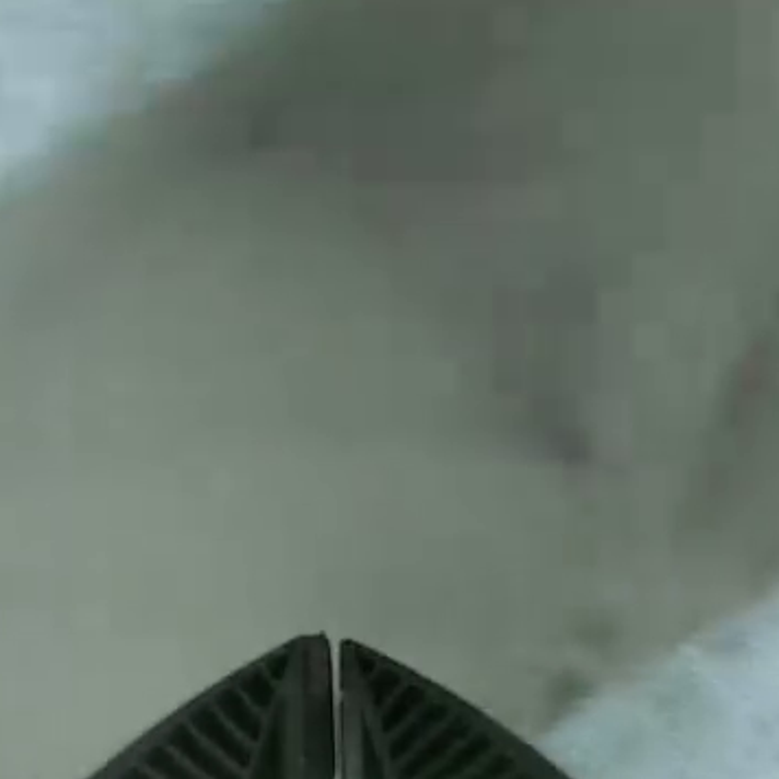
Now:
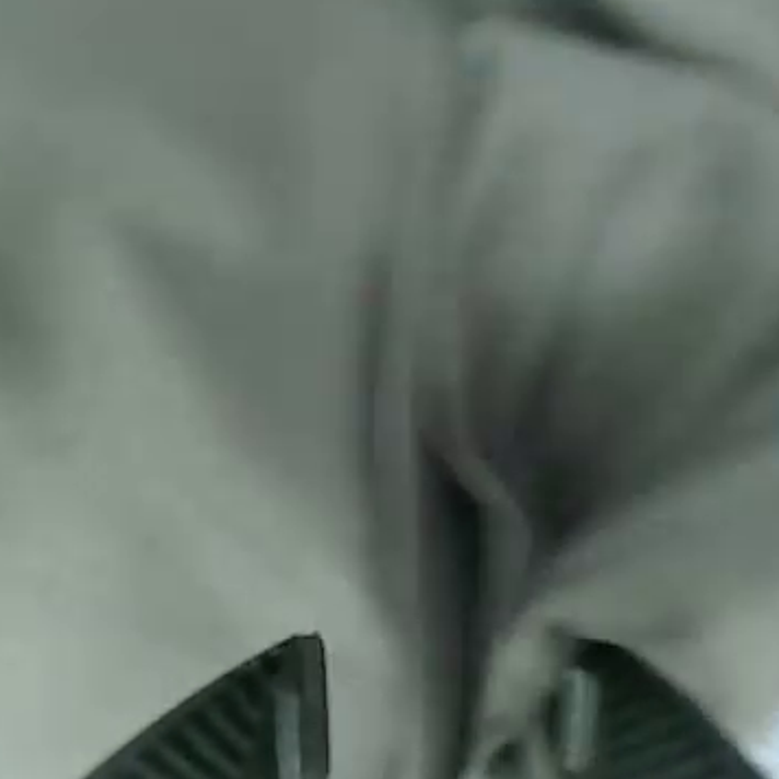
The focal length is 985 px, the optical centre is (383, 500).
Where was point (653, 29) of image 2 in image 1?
out of view
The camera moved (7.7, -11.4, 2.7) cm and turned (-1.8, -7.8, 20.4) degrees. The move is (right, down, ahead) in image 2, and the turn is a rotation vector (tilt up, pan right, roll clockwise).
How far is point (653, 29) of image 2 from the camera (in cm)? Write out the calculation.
In image 1: out of view, so can't triangulate
Estimated depth ~ 12.2 cm
